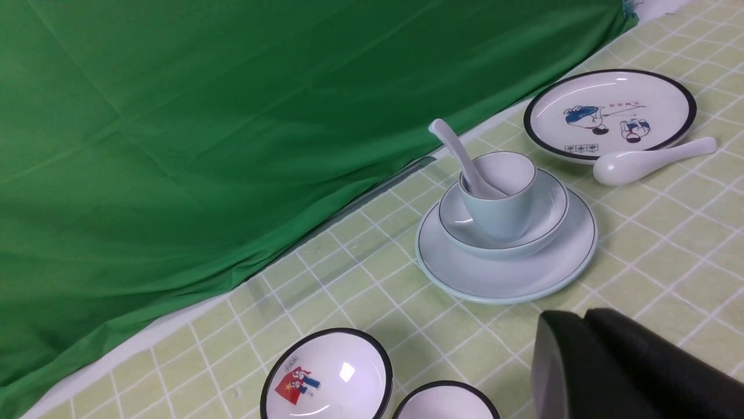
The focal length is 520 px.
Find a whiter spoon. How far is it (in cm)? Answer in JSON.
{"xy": [623, 166], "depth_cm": 56.3}
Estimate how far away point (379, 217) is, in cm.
64.0
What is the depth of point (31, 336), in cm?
57.9
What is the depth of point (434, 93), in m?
0.68
